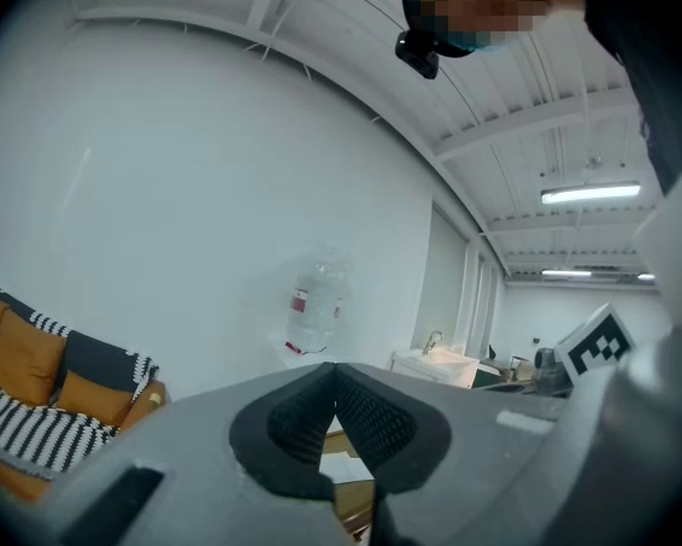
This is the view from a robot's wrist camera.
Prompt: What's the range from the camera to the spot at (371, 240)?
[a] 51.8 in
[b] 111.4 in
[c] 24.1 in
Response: [a]

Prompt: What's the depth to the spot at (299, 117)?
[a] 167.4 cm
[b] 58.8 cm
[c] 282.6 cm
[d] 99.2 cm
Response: [d]

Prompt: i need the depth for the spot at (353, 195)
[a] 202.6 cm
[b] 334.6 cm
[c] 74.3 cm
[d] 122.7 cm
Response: [d]

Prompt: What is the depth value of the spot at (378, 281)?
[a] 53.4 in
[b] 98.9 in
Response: [a]

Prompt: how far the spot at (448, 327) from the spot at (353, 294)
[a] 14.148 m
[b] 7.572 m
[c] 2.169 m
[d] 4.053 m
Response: [c]

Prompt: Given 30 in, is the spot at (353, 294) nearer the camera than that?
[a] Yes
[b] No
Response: [b]

